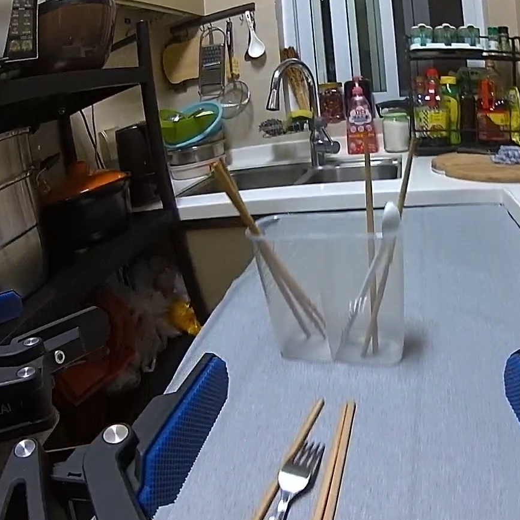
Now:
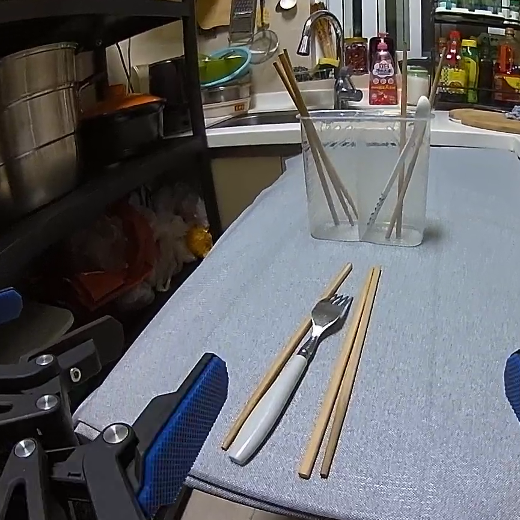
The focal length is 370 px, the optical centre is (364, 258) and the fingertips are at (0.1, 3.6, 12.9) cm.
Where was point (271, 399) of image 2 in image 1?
out of view
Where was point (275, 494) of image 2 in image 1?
out of view
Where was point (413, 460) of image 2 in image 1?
out of view
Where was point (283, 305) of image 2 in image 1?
[251, 457]
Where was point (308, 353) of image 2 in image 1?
out of view
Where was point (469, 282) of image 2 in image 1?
[453, 412]
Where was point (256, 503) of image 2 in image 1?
out of view
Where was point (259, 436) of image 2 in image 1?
out of view
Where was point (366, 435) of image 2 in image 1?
out of view
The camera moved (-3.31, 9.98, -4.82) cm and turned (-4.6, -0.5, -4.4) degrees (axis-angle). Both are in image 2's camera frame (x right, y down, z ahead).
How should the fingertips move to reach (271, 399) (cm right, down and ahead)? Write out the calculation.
In image 1: out of view, so can't triangulate
Depth by eye ≈ 23.5 cm
Right of the camera ≈ -6.4 cm
Down from the camera ≈ 9.7 cm
Offset = (right, down, depth) − fingertips = (-6.4, 9.7, 23.5) − (0.1, 3.6, 12.9) = (-6.5, 6.1, 10.6) cm
Would the fingertips close on that exact spot? no
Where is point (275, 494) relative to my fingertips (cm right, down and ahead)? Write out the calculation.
In image 1: out of view, so can't triangulate
Depth by eye ≈ 18.0 cm
Right of the camera ≈ -5.2 cm
Down from the camera ≈ 13.8 cm
Offset = (right, down, depth) − fingertips = (-5.2, 13.8, 18.0) − (0.1, 3.6, 12.9) = (-5.3, 10.2, 5.1) cm
Would the fingertips close on that exact spot? no
